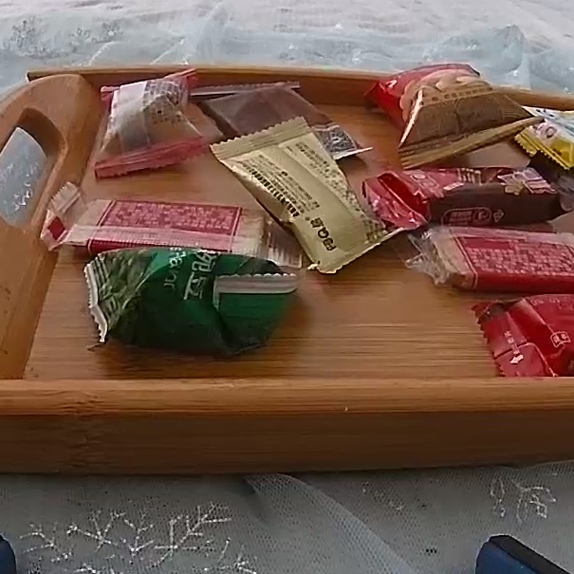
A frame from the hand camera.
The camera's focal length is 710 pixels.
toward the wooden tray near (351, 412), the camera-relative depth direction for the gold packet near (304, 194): closer
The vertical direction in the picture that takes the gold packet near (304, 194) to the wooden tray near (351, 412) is down.
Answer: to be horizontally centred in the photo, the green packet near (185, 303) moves right.
